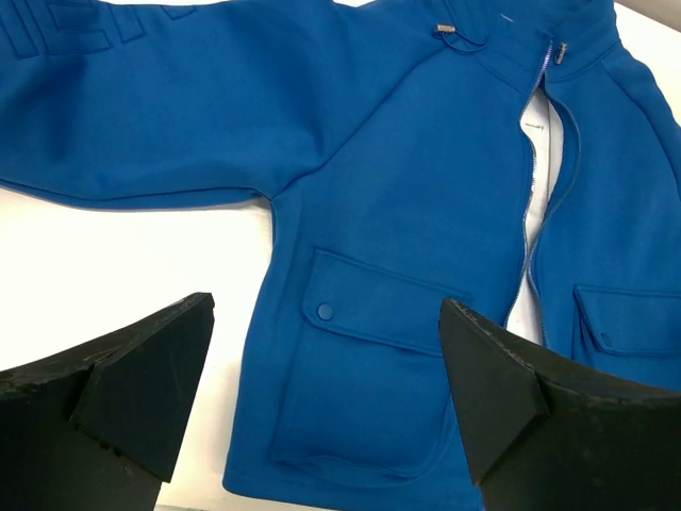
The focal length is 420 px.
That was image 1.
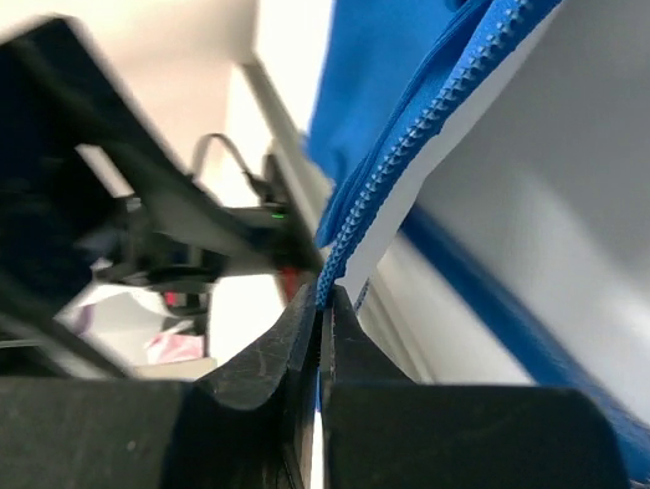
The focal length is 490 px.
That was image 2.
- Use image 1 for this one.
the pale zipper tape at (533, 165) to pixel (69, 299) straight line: 0.463 m.
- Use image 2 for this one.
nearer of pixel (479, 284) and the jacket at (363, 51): Pixel (479, 284).
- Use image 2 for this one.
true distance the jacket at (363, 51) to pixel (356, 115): 0.037 m.
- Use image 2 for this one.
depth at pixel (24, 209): 0.190 m.
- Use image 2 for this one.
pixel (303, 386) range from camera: 0.075 m.
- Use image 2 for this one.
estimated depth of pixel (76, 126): 0.203 m.
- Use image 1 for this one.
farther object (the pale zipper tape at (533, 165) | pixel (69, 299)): The pale zipper tape at (533, 165).
